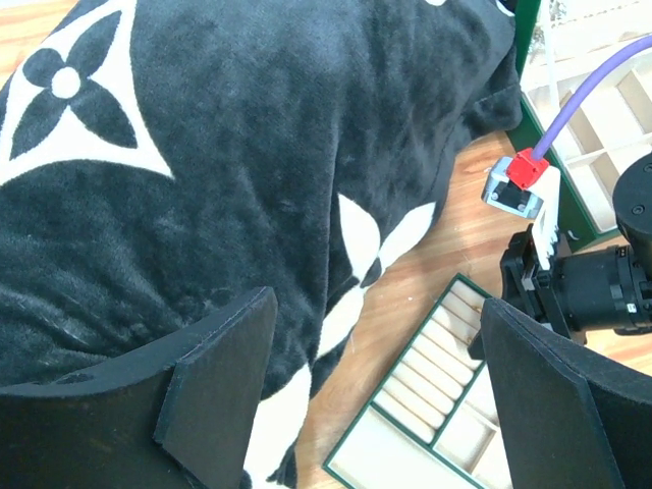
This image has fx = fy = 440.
How far left or right should I steer the arm to line up with the fluffy black blanket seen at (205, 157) in cm? Positive means right.
=> -10.4
How far must the jaws travel forward to reach the level of the fluffy black blanket in cm?
=> 12.4
How far to the left or right of where the gripper is pointing is the box seen at (421, 440) in cm? Count right as positive.
=> +3.7
In this picture, how far from the camera is the box seen at (421, 440) in cm?
=> 38.9
